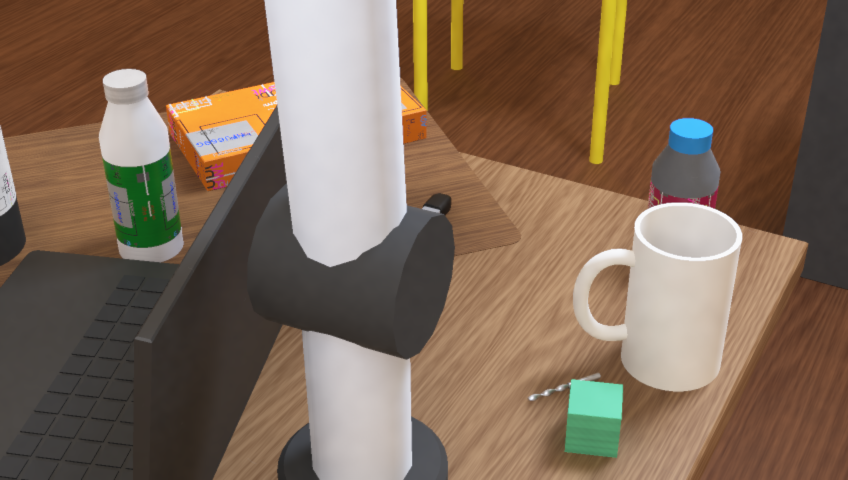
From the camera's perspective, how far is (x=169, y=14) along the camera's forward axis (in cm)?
320.4

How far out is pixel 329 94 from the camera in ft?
1.698

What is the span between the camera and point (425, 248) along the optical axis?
0.585 m

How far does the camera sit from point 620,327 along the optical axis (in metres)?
0.793

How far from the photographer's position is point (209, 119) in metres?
1.039

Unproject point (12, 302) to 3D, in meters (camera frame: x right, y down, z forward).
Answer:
(-0.291, 0.044, 0.849)

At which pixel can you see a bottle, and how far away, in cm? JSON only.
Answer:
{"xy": [139, 171], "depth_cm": 86.4}

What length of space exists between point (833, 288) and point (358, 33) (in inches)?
71.92

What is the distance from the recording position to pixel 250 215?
0.656 metres

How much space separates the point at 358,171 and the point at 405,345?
97 mm

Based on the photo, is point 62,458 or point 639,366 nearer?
point 62,458

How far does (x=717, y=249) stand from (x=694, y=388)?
0.092 m

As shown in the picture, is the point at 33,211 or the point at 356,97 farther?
the point at 33,211

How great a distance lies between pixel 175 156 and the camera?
1.045 meters

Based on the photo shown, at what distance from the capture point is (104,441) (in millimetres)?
730

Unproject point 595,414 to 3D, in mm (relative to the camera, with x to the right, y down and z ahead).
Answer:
(103, 104, 719)

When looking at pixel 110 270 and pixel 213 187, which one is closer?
pixel 110 270

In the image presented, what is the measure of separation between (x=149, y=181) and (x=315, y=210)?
34.7 cm
